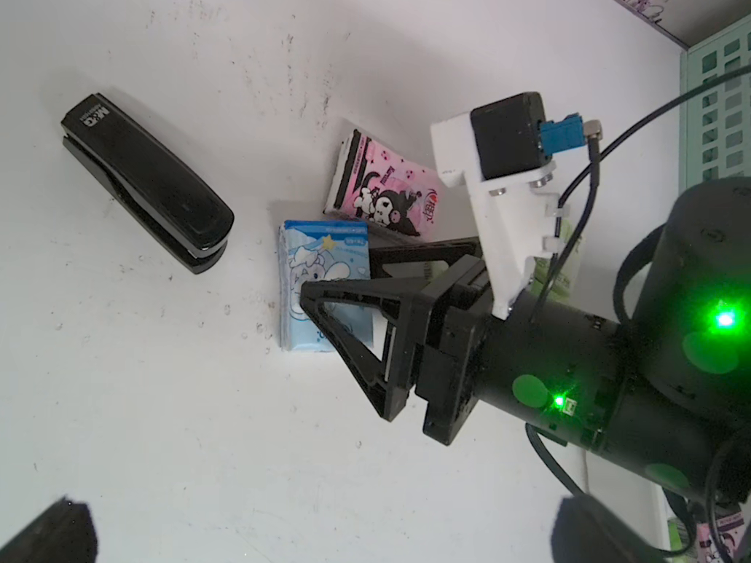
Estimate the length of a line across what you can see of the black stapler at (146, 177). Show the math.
True span: about 10.5 cm
Opposite edges: (74, 106), (223, 253)
Apparent span = sqrt((223 - 74)^2 + (253 - 106)^2) = 209 px
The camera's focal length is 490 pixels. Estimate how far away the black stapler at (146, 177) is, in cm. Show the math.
Distance = focal length * true span / apparent span = 490 * 10.5 / 209 = 24.6 cm
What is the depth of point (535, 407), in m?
0.213
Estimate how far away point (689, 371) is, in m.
0.165
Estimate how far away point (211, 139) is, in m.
0.315
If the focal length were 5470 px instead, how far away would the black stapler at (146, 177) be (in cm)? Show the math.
Distance = focal length * true span / apparent span = 5470 * 10.5 / 209 = 274.8 cm
